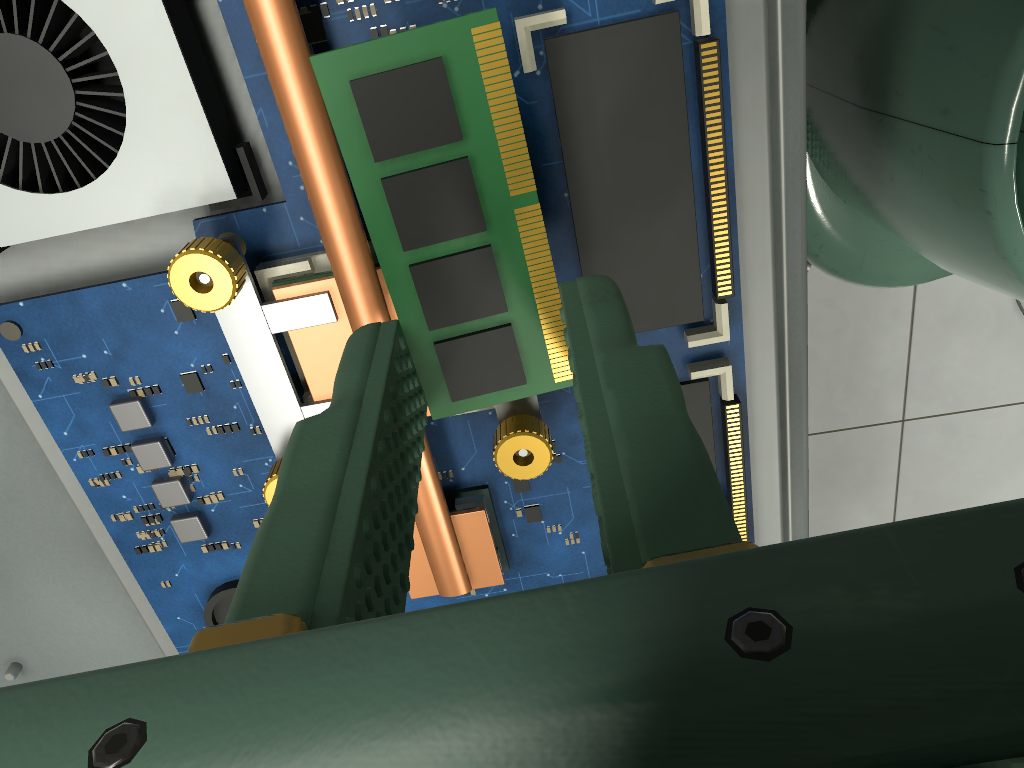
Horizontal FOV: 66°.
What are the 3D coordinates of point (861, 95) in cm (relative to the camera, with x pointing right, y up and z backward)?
(25.1, 20.7, -57.0)

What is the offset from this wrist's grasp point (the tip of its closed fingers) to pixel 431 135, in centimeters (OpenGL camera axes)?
(-0.9, 3.3, 2.3)

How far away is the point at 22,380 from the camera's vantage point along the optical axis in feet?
0.618

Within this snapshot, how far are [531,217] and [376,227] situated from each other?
1.06 inches

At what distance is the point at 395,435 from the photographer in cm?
12.6

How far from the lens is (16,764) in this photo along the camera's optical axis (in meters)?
0.063

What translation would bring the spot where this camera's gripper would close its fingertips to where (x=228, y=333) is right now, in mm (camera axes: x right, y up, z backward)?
(-58, 3, -20)

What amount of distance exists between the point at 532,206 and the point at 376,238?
28 mm

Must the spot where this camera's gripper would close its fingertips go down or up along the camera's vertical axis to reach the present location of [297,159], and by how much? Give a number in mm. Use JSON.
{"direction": "up", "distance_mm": 36}

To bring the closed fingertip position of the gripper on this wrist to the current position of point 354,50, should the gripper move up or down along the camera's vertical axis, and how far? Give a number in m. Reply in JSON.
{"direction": "up", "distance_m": 0.044}

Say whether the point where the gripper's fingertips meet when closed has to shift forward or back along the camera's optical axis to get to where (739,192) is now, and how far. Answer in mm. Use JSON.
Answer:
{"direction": "forward", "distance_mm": 22}

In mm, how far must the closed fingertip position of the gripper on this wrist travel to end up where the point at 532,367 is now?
9

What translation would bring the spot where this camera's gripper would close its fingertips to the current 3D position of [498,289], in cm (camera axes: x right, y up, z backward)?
(0.2, 1.0, 0.8)

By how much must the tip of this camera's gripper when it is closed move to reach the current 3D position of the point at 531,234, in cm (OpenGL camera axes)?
(0.8, 1.9, 1.2)

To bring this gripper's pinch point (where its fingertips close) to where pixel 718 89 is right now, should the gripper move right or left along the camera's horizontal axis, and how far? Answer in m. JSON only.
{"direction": "right", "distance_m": 0.044}

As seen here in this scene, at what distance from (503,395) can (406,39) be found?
0.067 meters

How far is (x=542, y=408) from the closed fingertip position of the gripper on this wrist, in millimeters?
46

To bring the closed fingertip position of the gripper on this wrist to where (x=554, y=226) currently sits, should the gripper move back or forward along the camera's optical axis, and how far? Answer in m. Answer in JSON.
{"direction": "forward", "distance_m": 0.020}

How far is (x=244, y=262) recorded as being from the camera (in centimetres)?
16.5

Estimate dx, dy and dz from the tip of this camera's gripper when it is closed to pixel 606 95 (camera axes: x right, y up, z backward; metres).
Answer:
(0.023, 0.050, -0.005)
